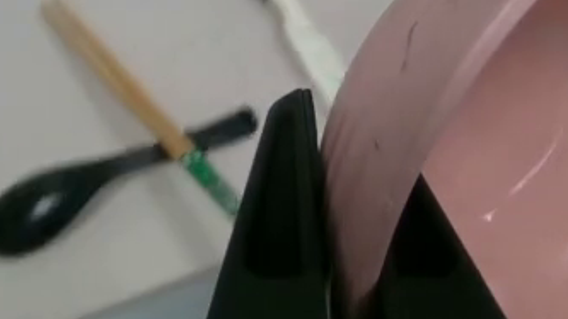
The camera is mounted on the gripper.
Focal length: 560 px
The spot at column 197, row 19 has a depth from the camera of 39.6 centimeters.
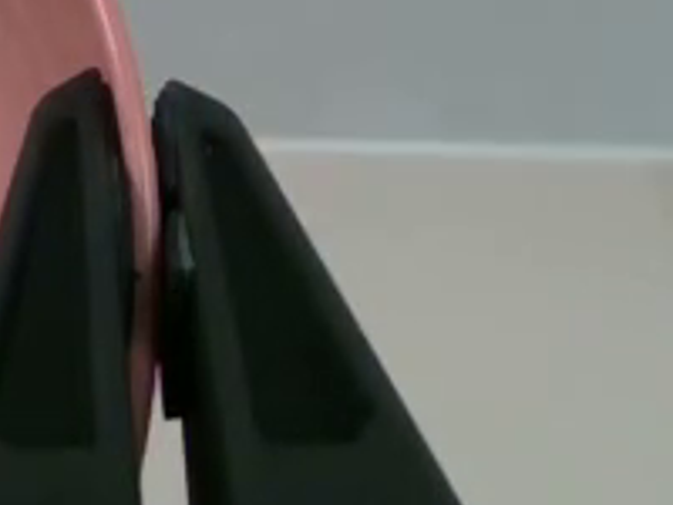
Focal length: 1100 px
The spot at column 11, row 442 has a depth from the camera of 7.6 centimeters.
